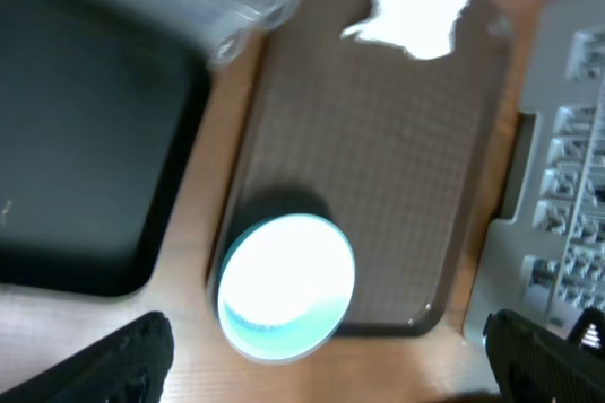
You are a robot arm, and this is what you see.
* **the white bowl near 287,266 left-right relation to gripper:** Left.
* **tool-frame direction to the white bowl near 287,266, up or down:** Down.
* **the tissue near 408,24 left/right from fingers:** Right: 8.2 centimeters.
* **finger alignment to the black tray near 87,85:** Left: 16.4 centimeters, then up: 3.3 centimeters.
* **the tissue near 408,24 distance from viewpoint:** 36.8 centimeters.
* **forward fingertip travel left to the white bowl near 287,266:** 20.2 centimeters.
